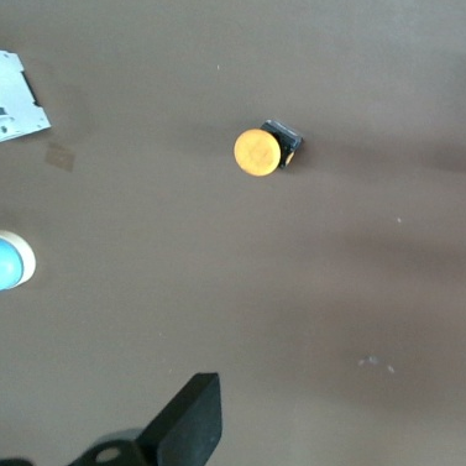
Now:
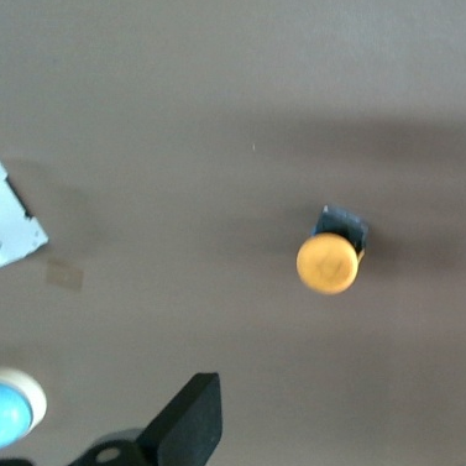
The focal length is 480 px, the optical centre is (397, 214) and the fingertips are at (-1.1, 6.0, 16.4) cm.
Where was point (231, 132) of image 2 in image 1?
[202, 53]
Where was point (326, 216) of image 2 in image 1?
[267, 125]
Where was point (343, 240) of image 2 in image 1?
[272, 137]
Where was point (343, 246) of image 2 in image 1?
[270, 140]
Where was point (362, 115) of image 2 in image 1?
[305, 50]
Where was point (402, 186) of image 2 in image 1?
[332, 110]
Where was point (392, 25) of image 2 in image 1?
out of view
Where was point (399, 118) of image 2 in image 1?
[333, 55]
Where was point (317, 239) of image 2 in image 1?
[251, 131]
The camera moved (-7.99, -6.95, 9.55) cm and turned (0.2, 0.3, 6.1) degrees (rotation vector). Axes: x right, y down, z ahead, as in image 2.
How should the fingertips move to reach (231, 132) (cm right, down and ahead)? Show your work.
In image 1: (202, 53)
Lens distortion: small
Corrected for the turn = (202, 53) rotated by (-0.2, -0.3, -6.1) degrees = (183, 76)
Disparity in y = 76 - 132 = -56 px
Pixels from centre = 76 - 214 = -138 px
Depth = (focal length * move down - pixels from centre * move ahead) / disparity = (480 * (-6.95) - (-138) * 9.55) / (-56) = (-3336 - (-1317.9)) / (-56) = -2018.1 / (-56) = 36.0 cm
Right of the camera = (x - centre x) * depth / focal length = (231 - 397) * 36.0 / 480 = -12.4 cm
Down from the camera = (y - centre y) * depth / focal length = (132 - 214) * 36.0 / 480 = -6.2 cm
From the fingertips = (right, down, depth) - fingertips = (-12.4, -6.2, 36.0) - (-1.1, 6.0, 16.4) = (-11.3, -12.2, 19.6) cm
Is that point where the fingertips would close? no
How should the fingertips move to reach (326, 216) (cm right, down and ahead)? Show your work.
In image 1: (267, 125)
Lens distortion: small
Corrected for the turn = (267, 125) rotated by (-0.2, -0.3, -6.1) degrees = (256, 141)
Disparity in y = 141 - 216 = -75 px
Pixels from centre = 141 - 214 = -73 px
Depth = (focal length * move down - pixels from centre * move ahead) / disparity = (480 * (-6.95) - (-73) * 9.55) / (-75) = (-3336 - (-697.15)) / (-75) = -2638.85 / (-75) = 35.2 cm
Right of the camera = (x - centre x) * depth / focal length = (326 - 397) * 35.2 / 480 = -5.2 cm
Down from the camera = (y - centre y) * depth / focal length = (216 - 214) * 35.2 / 480 = 0.1 cm
From the fingertips = (right, down, depth) - fingertips = (-5.2, 0.1, 35.2) - (-1.1, 6.0, 16.4) = (-4.1, -5.9, 18.8) cm
Is that point where the fingertips would close? no
